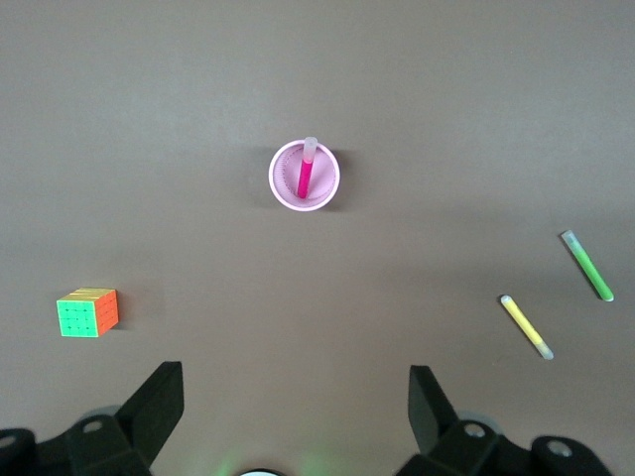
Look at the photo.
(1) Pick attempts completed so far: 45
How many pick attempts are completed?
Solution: 45 pick attempts have been completed so far.
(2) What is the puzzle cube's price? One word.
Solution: Unknown
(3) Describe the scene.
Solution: A plain grey surface holds a puzzle cube on the left, a round pink container with a pink marker in it near the middle, and a green and a yellow marker on the right. Black gripper fingers reach in from the bottom edge.
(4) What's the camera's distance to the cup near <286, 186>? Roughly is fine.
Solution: 55 centimetres.
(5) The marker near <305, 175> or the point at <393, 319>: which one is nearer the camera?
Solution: The marker near <305, 175>.
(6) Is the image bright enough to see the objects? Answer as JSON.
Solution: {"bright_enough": true}
